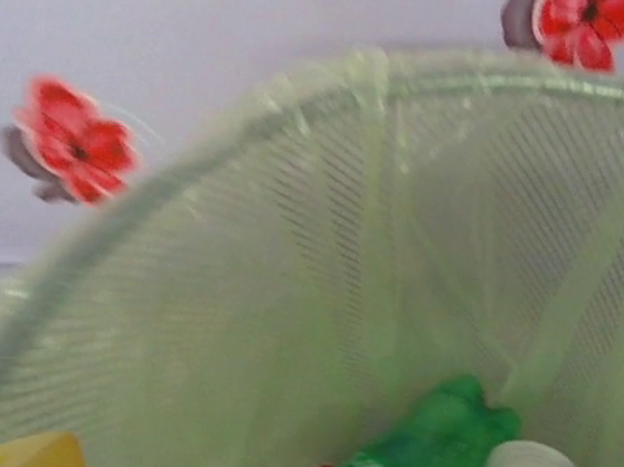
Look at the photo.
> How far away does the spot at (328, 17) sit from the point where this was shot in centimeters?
33.1
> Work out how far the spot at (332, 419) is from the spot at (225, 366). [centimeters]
11.2
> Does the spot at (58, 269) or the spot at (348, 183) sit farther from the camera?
spot at (348, 183)
